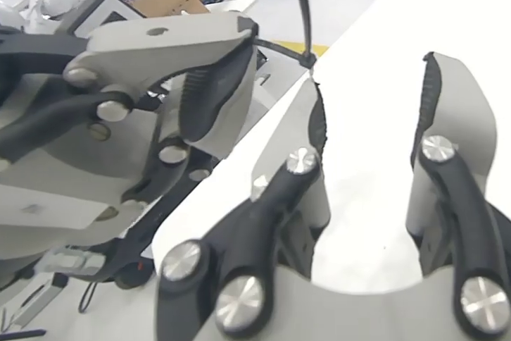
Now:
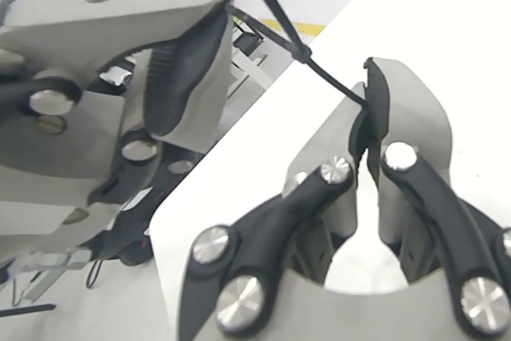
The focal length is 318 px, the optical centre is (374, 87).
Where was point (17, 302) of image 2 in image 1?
[6, 328]
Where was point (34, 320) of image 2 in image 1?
out of view
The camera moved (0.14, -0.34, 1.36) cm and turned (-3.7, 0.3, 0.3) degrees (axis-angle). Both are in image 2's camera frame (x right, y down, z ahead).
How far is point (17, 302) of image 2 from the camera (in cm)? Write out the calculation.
Match in image 1: (6, 328)
Lens distortion: too large to triangulate
Depth by eye: about 191.5 cm
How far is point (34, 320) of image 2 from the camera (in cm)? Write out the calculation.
Match in image 1: out of view, so can't triangulate
Depth by eye: about 180.8 cm
